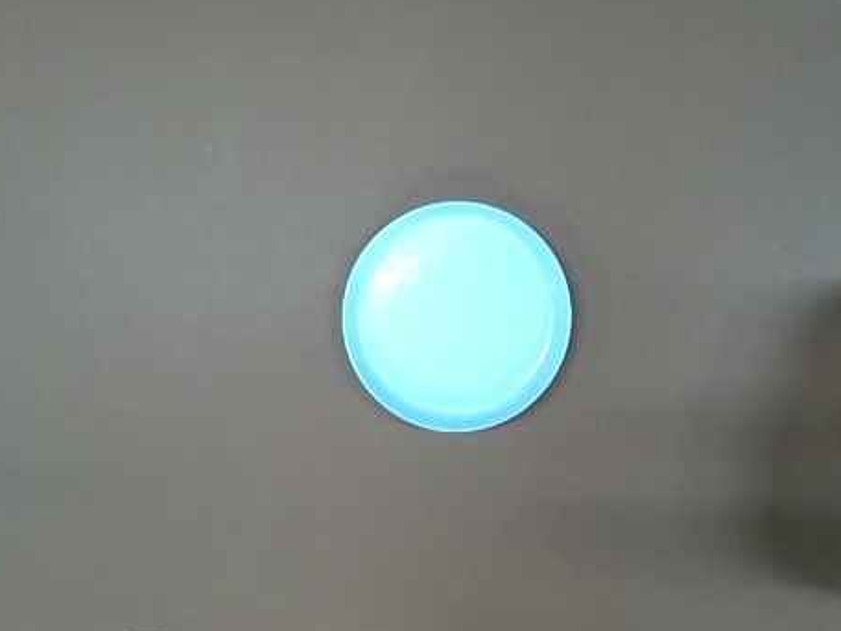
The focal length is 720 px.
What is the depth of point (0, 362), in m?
0.64
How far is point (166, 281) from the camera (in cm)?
61.4
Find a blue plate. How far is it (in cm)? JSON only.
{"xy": [460, 320], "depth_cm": 59.1}
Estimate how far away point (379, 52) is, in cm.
57.6
